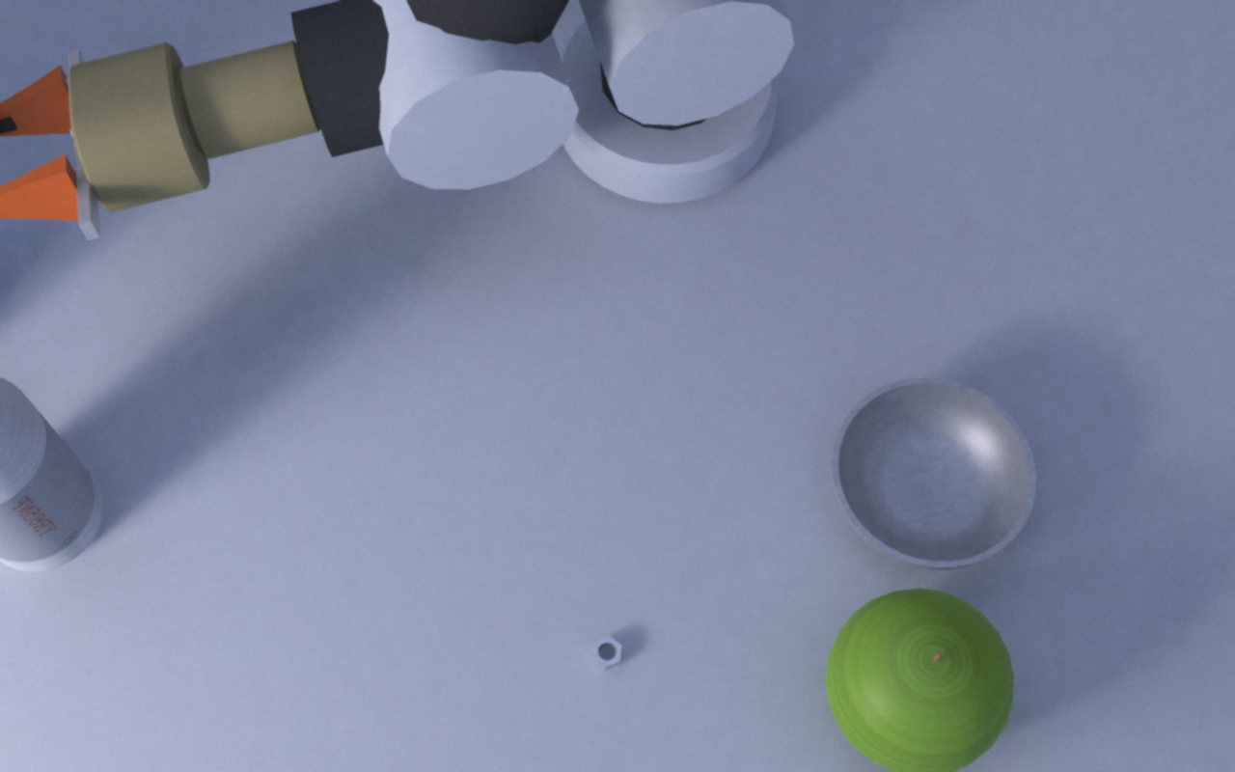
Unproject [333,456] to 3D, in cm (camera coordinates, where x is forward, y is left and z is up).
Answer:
(76.0, 13.9, -3.5)

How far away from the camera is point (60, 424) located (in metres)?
0.766

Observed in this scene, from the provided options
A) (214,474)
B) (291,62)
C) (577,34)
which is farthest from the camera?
(577,34)

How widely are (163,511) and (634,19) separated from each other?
32.3 cm

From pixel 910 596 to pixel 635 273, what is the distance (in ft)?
0.763

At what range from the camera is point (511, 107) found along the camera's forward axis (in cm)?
70.1

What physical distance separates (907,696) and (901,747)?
0.077 feet

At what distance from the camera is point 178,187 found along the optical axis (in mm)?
709

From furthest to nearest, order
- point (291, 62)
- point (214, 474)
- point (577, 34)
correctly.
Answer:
1. point (577, 34)
2. point (214, 474)
3. point (291, 62)

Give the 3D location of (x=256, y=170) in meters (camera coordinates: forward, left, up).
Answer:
(0.827, 0.193, 0.115)

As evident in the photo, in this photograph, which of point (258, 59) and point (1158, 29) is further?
point (1158, 29)

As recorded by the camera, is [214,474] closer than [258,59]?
No

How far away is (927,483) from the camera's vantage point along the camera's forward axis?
2.466ft

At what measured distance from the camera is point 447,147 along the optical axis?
714 mm

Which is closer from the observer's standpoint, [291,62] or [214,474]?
[291,62]

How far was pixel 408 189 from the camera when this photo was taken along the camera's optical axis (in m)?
0.823

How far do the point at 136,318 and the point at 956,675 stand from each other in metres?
0.441

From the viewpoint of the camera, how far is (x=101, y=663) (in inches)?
28.21

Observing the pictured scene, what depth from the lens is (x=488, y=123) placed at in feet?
2.318

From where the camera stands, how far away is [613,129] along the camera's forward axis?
31.41 inches

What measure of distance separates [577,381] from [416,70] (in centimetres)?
18.0

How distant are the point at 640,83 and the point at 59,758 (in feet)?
1.333

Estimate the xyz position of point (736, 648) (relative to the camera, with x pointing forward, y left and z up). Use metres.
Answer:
(0.721, -0.055, -0.122)
